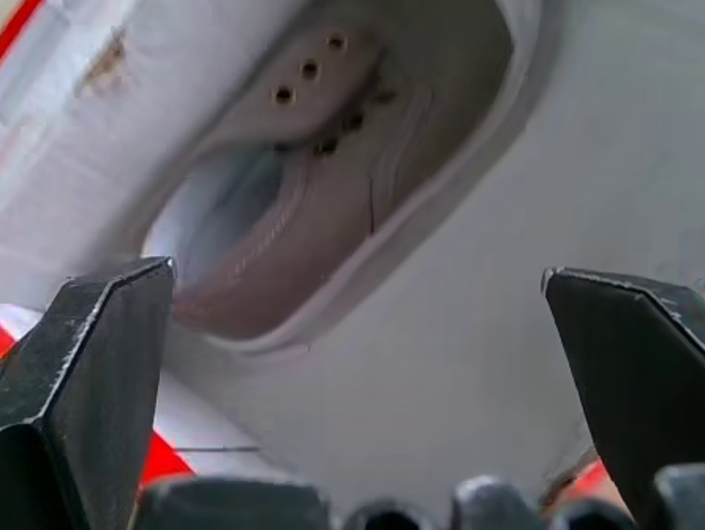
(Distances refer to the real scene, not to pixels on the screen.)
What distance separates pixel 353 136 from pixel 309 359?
6.9 centimetres

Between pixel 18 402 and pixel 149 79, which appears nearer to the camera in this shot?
pixel 18 402

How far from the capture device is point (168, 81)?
0.180m

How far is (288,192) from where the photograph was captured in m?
0.190

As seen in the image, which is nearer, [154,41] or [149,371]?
[149,371]

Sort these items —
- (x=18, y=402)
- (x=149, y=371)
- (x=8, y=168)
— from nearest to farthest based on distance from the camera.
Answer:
(x=18, y=402)
(x=149, y=371)
(x=8, y=168)

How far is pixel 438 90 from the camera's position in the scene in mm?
190

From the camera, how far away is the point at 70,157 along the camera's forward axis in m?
0.170

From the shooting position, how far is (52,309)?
0.071 m

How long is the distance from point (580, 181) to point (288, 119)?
0.089 metres

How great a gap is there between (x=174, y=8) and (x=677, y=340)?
0.153 m

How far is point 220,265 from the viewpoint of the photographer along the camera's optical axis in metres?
0.191

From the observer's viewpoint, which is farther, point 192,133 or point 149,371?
point 192,133

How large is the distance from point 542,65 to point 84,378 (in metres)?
0.179

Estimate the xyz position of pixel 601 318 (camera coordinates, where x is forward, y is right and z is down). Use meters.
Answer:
(0.087, 0.034, 0.007)

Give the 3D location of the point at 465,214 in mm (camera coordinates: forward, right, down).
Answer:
(191, 34, -15)

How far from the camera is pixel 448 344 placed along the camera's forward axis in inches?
7.10

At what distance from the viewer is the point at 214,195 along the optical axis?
205 millimetres

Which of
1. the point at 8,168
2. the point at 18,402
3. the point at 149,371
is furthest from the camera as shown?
the point at 8,168

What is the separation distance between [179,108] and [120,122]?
0.020 m

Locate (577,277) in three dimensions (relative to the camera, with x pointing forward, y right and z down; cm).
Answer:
(9.4, 3.3, 0.2)

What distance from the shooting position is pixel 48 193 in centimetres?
17.0

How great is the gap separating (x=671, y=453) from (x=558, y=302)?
3.2cm
